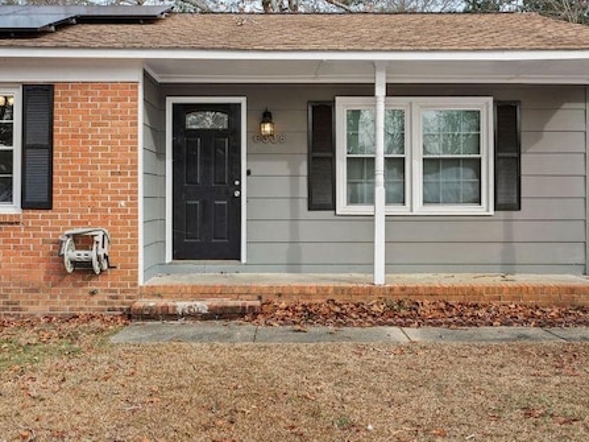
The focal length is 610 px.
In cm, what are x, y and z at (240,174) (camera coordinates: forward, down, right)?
(751, -57, -67)

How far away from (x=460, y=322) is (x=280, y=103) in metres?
3.34

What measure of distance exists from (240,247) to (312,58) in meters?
2.53

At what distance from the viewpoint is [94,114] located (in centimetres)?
627

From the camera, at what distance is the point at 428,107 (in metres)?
7.62

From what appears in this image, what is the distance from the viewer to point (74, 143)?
6.29m

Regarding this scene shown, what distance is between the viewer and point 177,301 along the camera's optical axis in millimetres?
6355

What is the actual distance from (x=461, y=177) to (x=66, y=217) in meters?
4.73

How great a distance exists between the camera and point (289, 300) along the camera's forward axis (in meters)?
6.48

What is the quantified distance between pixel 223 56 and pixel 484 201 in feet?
12.1

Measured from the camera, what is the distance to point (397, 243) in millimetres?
7620

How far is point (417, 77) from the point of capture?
736 cm

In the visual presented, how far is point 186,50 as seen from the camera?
6106mm

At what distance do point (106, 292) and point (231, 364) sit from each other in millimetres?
2304

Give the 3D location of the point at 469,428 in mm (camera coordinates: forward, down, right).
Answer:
(3473, 1151, 974)

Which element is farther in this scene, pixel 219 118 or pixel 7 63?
pixel 219 118

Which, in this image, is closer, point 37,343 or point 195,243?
point 37,343

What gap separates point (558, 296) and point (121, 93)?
5095mm

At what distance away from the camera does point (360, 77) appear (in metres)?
7.31

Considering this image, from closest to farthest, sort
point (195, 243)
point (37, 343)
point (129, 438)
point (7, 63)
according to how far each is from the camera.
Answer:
point (129, 438) → point (37, 343) → point (7, 63) → point (195, 243)

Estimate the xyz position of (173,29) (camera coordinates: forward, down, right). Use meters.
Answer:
(7.09, -2.27, -1.44)

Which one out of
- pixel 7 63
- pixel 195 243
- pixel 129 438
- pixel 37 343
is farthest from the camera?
pixel 195 243

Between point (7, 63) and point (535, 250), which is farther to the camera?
point (535, 250)
